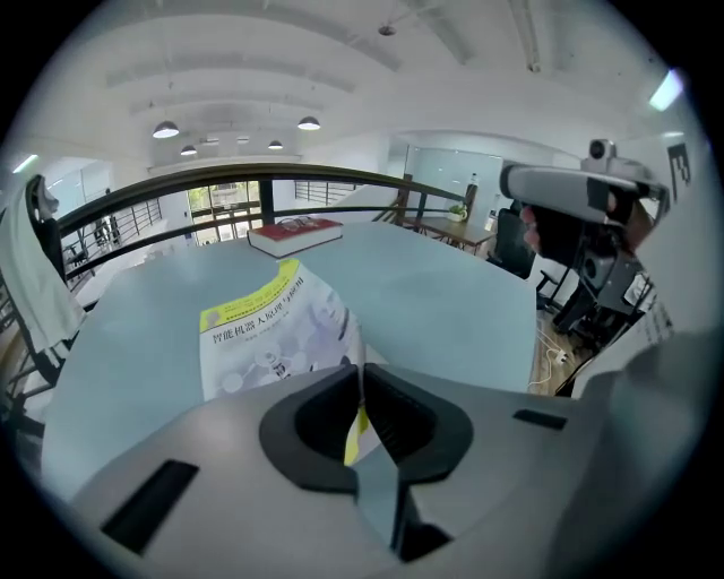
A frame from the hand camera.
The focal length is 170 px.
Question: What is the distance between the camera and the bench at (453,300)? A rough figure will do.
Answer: 13 inches.

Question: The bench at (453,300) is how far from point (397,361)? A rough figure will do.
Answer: 8 inches.

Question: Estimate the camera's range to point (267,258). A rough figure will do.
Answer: 16 inches.

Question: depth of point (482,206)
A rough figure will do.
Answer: 148 inches.

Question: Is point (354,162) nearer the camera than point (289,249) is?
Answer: No.

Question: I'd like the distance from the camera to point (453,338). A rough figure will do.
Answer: 10 inches.

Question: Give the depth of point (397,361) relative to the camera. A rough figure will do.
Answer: 8 inches.

